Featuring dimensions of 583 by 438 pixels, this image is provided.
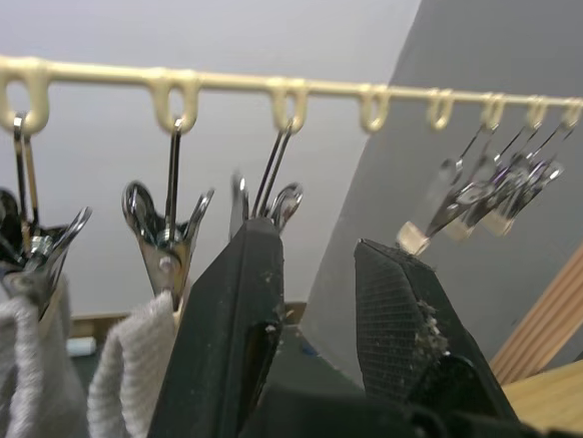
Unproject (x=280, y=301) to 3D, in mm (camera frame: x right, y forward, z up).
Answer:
(-2, 71, -15)

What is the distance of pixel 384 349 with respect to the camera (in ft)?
0.255

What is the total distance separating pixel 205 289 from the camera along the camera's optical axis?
74mm

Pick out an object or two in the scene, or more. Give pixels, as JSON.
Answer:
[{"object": "clip hanger", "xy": [266, 82]}]

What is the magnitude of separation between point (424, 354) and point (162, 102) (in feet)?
0.325

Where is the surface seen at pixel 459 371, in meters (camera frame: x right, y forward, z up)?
(0.028, 0.065, -0.025)

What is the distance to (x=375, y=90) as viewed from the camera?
0.541 feet

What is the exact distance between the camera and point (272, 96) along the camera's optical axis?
14.1 centimetres

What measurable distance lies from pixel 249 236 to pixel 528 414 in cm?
33.8

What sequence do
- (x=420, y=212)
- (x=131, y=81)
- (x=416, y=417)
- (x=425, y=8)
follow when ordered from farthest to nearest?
1. (x=425, y=8)
2. (x=420, y=212)
3. (x=131, y=81)
4. (x=416, y=417)

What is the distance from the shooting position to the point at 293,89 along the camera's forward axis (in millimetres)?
142

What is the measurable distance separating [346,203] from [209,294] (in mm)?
1044

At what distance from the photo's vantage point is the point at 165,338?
4.87 inches

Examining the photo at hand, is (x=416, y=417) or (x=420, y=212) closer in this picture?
(x=416, y=417)

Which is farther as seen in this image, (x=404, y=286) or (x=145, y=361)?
(x=145, y=361)

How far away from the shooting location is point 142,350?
0.118 meters

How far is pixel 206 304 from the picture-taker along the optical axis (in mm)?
70
